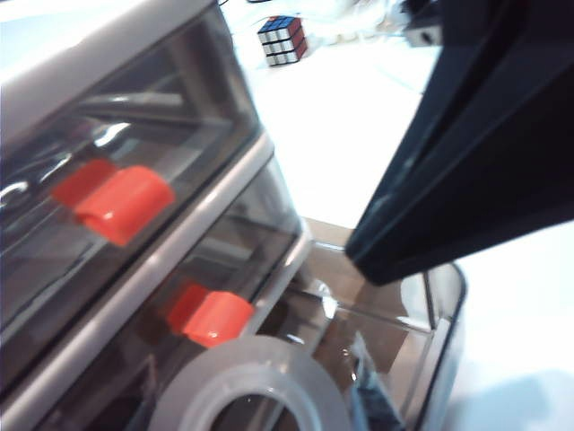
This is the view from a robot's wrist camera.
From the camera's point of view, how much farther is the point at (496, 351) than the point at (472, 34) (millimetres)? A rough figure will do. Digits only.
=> 163
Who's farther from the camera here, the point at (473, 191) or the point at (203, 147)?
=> point at (203, 147)
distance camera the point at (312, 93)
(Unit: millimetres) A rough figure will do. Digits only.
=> 595
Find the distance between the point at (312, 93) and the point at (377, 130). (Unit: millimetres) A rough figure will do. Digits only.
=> 159
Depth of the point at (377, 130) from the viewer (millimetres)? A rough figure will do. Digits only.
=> 477
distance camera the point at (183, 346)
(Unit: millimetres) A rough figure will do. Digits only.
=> 132
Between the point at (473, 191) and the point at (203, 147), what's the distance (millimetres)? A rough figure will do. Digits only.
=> 81
